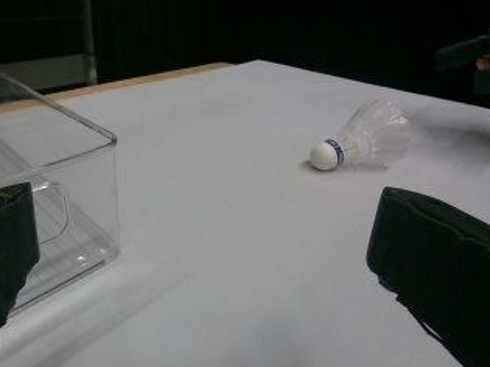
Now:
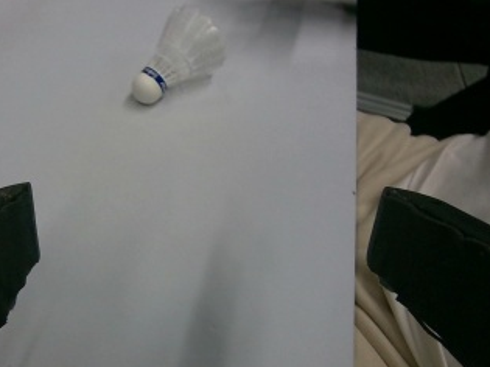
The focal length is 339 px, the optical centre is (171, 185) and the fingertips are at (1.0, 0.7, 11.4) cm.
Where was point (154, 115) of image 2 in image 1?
[323, 179]
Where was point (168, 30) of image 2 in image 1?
[357, 115]
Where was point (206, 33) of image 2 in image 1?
[393, 122]
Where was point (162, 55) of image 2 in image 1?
[346, 132]
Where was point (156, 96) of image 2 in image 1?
[330, 164]
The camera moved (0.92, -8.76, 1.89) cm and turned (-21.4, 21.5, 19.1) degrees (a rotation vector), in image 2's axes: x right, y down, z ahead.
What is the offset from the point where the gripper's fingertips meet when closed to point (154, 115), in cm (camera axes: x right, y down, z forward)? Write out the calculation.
Match in image 1: (323, 179)
Lens distortion: small
Without the rotation = (323, 179) rotated by (21.4, -21.5, -19.1) degrees = (163, 22)
Shift in y = 22 - 115 = -93 px
Pixels from centre = 22 - 185 = -163 px
Depth = (focal length * move down - pixels from centre * move ahead) / shift = (339 * (-8.76) - (-163) * 1.89) / (-93) = (-2969.64 - (-308.07)) / (-93) = -2661.57 / (-93) = 28.6 cm
Right of the camera = (x - centre x) * depth / focal length = (154 - 171) * 28.6 / 339 = -1.4 cm
Down from the camera = (y - centre y) * depth / focal length = (115 - 185) * 28.6 / 339 = -5.9 cm
From the fingertips = (right, down, depth) - fingertips = (-1.4, -5.9, 28.6) - (1.0, 0.7, 11.4) = (-2.4, -6.6, 17.2) cm
Is that point where the fingertips would close? no
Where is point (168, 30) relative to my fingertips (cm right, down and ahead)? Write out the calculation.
Match in image 1: (357, 115)
Lens distortion: small
Without the rotation = (357, 115) rotated by (21.4, -21.5, -19.1) degrees = (178, -60)
Shift in y = -60 - 30 = -90 px
Pixels from centre = -60 - 185 = -245 px
Depth = (focal length * move down - pixels from centre * move ahead) / shift = (339 * (-8.76) - (-245) * 1.89) / (-90) = (-2969.64 - (-463.05)) / (-90) = -2506.59 / (-90) = 27.9 cm
Right of the camera ≈ -0.2 cm
Down from the camera ≈ -12.9 cm
From the fingertips = (right, down, depth) - fingertips = (-0.2, -12.9, 27.9) - (1.0, 0.7, 11.4) = (-1.2, -13.6, 16.5) cm
Is that point where the fingertips would close? no
